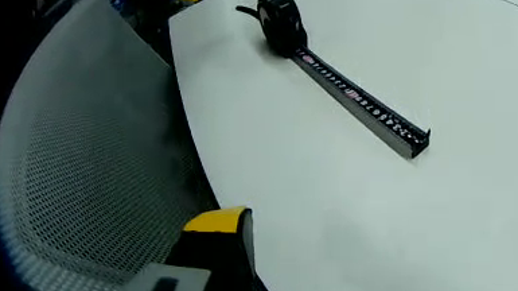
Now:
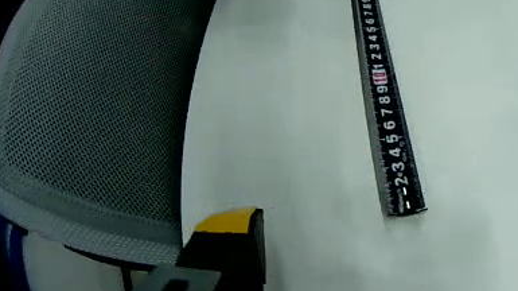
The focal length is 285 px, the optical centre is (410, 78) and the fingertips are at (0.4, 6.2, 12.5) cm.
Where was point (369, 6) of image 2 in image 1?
[316, 64]
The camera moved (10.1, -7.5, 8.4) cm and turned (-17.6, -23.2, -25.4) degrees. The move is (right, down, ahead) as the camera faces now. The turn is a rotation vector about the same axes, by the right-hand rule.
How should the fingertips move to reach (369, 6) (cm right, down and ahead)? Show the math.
Same point in image 1: (316, 64)
Lens distortion: small
With the camera's turn undone = (316, 64) rotated by (17.6, 23.2, 25.4) degrees = (465, -39)
Parallax in x = 465 − 369 = 96 px
Pixels from centre = 465 − 410 = 55 px
Depth = (focal length × move right − pixels from centre × move ahead) ÷ parallax = (285 × 10.1 − 55 × 8.4) ÷ 96 = (2878.5 − 462) ÷ 96 = 2416.5 ÷ 96 = 25.2 cm
Right of the camera ≈ -3.8 cm
Down from the camera ≈ -6.6 cm
From the fingertips = (right, down, depth) − fingertips = (-3.8, -6.6, 25.2) − (0.4, 6.2, 12.5) = (-4.2, -12.8, 12.7) cm
Between the fingers? no
